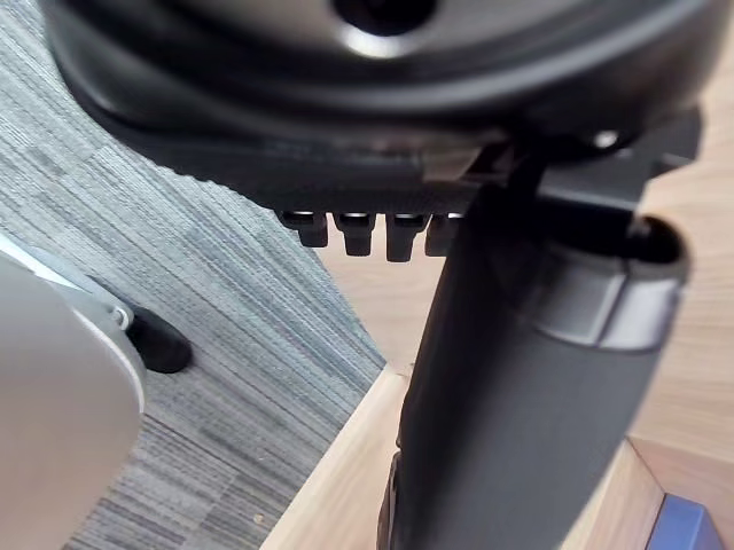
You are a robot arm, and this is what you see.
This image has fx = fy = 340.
1. how about pixel x=213, y=495, is it farther than 1 m from the camera
Return a boolean.
false
2. Depth of pixel x=380, y=473 minus depth of pixel x=211, y=392? In m, please. Use a full sentence.
Measured from the camera, pixel x=380, y=473 sits behind pixel x=211, y=392 by 0.104 m.
3. How far does the camera sit from pixel x=133, y=334? In m, please. Tell me briefly.
Along the camera's viewing axis, pixel x=133, y=334 is 0.506 m out.
4. At what distance from the camera does pixel x=161, y=174 appear? In m, please. Tell me briefly.
Looking through the camera, pixel x=161, y=174 is about 0.527 m away.
5. Need depth of pixel x=419, y=408 from the camera. In m, please. Use a full sentence.
As far as I can tell, pixel x=419, y=408 is 0.061 m from the camera.
